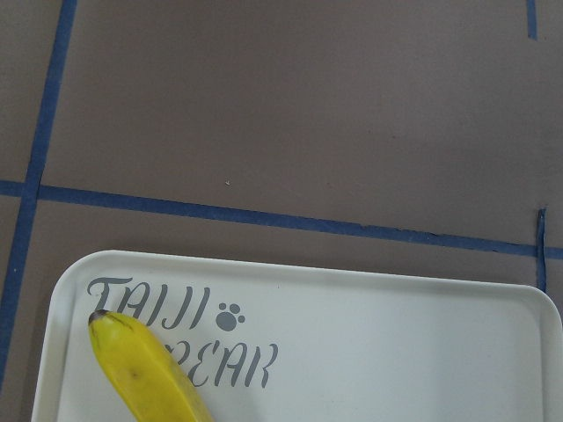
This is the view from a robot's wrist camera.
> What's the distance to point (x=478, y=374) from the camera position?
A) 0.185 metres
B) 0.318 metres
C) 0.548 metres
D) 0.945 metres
B
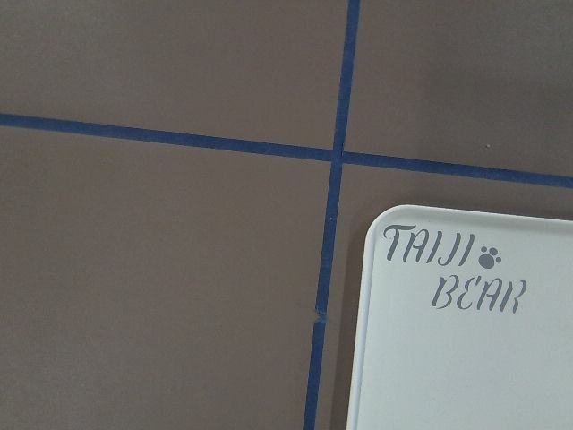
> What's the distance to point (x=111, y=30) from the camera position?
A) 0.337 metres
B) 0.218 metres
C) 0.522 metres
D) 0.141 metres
A
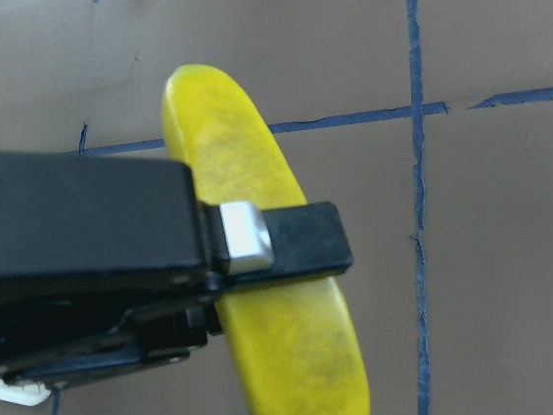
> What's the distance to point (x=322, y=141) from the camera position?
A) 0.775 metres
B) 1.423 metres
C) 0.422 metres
C
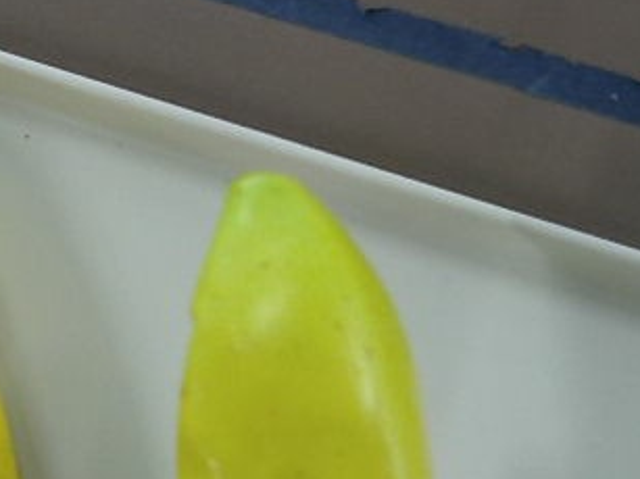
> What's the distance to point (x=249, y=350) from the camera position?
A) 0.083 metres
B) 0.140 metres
B
